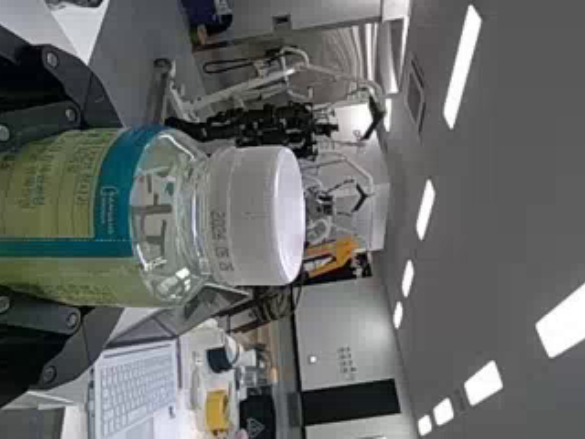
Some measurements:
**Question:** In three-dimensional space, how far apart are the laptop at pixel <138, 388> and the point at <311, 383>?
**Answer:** 8.09 m.

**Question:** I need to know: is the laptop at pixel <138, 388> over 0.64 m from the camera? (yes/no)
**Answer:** Yes.

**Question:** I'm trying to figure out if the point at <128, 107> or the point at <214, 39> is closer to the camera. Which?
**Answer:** The point at <128, 107>.

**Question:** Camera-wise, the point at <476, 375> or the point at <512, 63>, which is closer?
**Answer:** The point at <512, 63>.

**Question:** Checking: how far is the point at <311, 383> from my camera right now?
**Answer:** 8.27 m.

